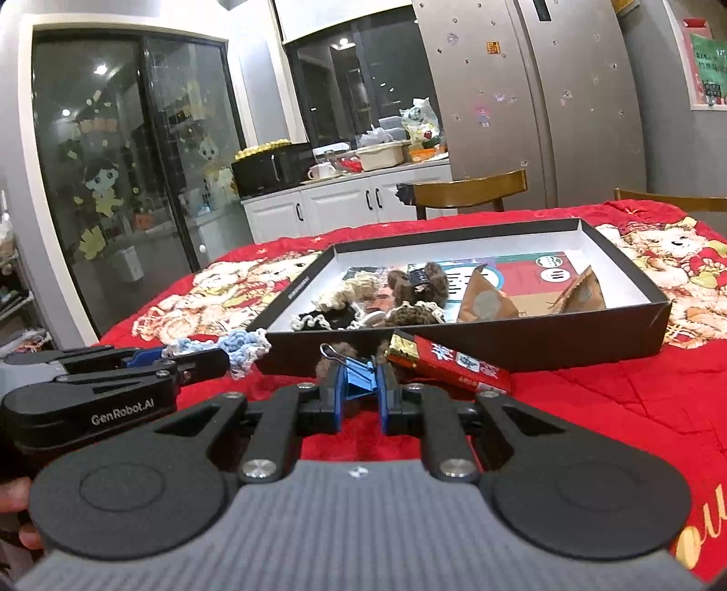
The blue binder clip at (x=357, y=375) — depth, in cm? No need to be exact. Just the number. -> 13
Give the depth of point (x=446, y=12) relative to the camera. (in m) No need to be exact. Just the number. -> 1.01
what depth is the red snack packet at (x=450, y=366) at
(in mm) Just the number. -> 188
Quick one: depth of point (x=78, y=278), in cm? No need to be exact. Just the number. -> 115
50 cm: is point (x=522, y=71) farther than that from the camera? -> yes
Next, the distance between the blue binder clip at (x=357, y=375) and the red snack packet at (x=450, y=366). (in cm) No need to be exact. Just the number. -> 8
